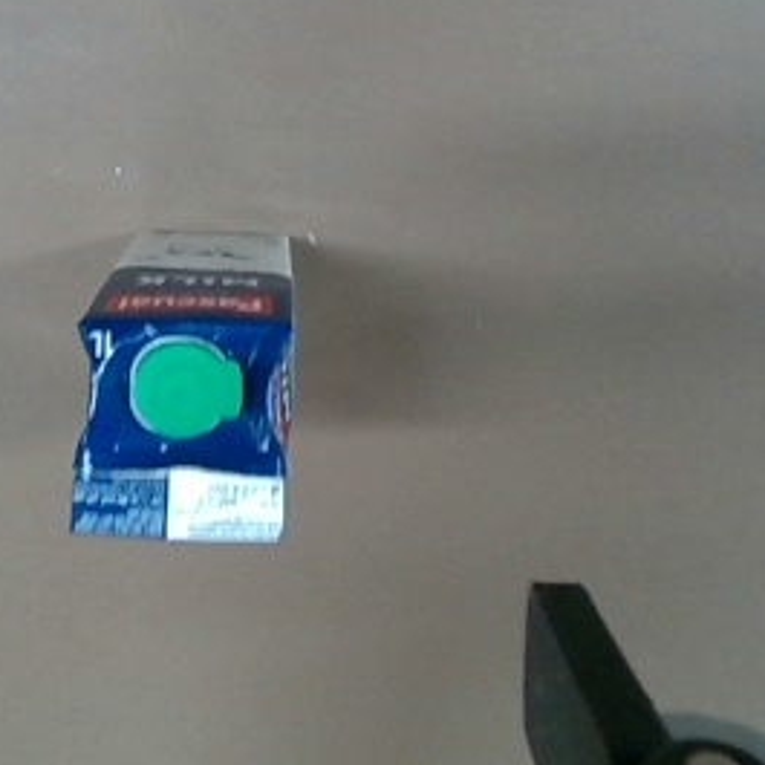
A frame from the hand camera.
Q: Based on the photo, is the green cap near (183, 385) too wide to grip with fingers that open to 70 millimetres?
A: no
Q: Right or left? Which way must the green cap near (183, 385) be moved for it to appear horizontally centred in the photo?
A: right
